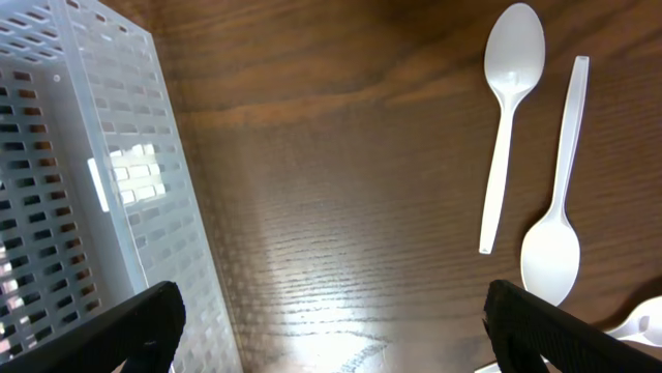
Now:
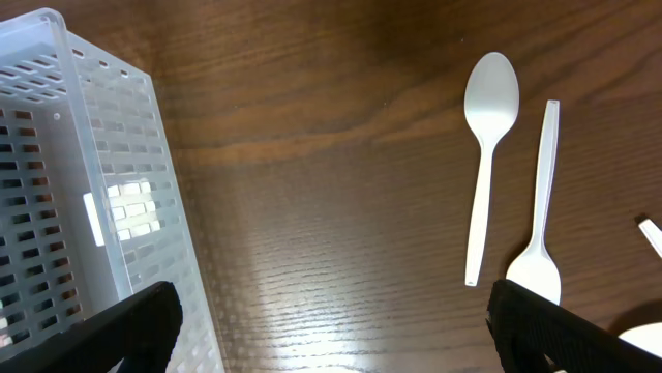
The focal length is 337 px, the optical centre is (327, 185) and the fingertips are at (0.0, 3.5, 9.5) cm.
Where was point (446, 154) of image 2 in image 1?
[463, 116]
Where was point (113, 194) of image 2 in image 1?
[115, 154]
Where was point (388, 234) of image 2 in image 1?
[400, 200]
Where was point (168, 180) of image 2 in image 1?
[172, 144]
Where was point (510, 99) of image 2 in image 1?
[535, 56]
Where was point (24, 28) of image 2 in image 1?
out of view
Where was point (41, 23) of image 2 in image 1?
out of view
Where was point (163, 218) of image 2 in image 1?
[169, 182]
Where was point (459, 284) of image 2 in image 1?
[473, 252]
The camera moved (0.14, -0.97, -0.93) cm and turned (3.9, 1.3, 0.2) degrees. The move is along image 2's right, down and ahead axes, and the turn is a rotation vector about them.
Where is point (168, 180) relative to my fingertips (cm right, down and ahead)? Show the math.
Same point in image 1: (172, 144)
Lens distortion: small
Without the rotation = (172, 144) rotated by (-3.9, -1.3, -0.2) degrees = (163, 167)
Shift in y = 167 - 180 = -13 px
Pixels from centre = 167 - 185 = -18 px
Depth = (focal length * move down - pixels from centre * move ahead) / shift = (337 * (-0.97) - (-18) * (-0.93)) / (-13) = (-326.89 - 16.74) / (-13) = -343.63 / (-13) = 26.4 cm
Right of the camera ~ -12.7 cm
Down from the camera ~ -0.3 cm
Offset = (right, down, depth) - fingertips = (-12.7, -0.3, 26.4) - (0.0, 3.5, 9.5) = (-12.7, -3.8, 16.9) cm
Between the fingers? no
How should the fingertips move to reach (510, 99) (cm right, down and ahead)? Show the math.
Same point in image 1: (535, 56)
Lens distortion: small, but the shift is too small to rely on once the turn is undone
Depth by eye ~ 23.4 cm
Right of the camera = (x - centre x) * depth / focal length = (510 - 327) * 23.4 / 337 = 12.7 cm
Down from the camera = (y - centre y) * depth / focal length = (99 - 185) * 23.4 / 337 = -6.0 cm
Offset = (right, down, depth) - fingertips = (12.7, -6.0, 23.4) - (0.0, 3.5, 9.5) = (12.7, -9.5, 13.9) cm
Between the fingers? no
